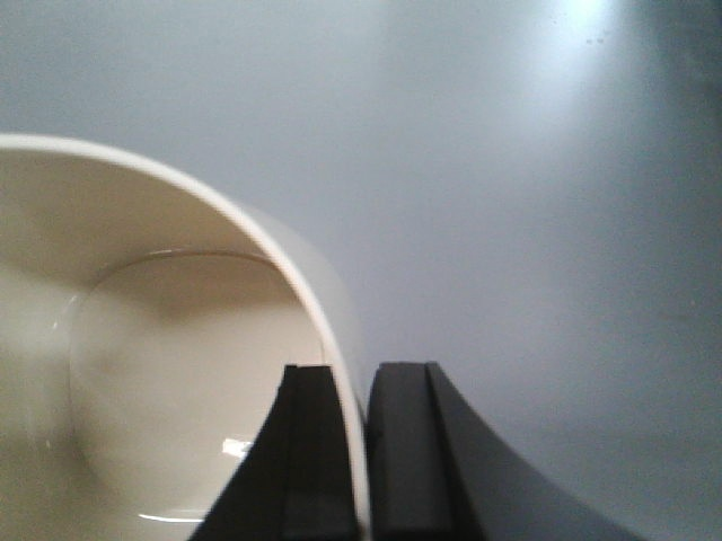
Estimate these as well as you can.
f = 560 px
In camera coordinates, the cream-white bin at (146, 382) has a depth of 16.7 cm.
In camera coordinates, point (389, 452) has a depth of 8.8 cm.
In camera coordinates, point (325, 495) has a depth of 8.0 cm.
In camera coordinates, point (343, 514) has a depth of 7.8 cm.
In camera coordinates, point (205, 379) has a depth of 16.7 cm.
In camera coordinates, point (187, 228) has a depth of 15.4 cm.
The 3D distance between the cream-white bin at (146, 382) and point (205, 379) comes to 1.8 cm.
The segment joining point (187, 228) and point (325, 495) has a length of 9.5 cm.
